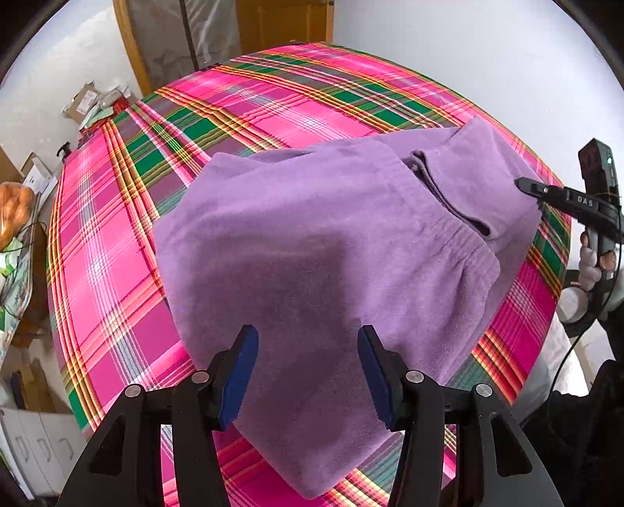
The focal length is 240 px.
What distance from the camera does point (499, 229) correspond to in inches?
6.68

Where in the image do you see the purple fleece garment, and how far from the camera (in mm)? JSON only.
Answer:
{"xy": [312, 242], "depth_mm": 147}

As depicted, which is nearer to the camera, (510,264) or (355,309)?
(355,309)

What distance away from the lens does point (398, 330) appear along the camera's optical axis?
132 mm

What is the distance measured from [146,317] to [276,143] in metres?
0.204

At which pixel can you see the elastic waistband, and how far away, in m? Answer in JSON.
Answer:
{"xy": [464, 234], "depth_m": 0.150}

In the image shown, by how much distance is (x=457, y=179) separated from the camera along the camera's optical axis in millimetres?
188

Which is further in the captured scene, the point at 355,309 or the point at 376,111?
the point at 376,111

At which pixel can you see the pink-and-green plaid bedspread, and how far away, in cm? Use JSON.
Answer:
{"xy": [105, 265], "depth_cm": 16.6}

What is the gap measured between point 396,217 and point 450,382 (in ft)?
0.403

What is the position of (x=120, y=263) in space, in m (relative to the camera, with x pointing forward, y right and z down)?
(0.167, -0.172, -0.005)

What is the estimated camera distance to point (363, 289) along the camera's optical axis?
0.453 feet

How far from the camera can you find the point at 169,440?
0.367 ft

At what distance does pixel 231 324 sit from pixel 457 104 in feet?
1.601

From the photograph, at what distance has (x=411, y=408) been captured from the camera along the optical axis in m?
0.064

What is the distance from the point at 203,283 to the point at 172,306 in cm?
2.8

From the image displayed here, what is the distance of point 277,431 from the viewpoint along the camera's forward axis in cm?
11.4

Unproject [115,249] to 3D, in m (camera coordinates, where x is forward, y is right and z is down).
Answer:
(0.173, -0.186, -0.018)

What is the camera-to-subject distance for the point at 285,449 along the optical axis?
0.109m

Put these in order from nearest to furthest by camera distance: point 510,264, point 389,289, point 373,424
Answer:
point 373,424
point 389,289
point 510,264
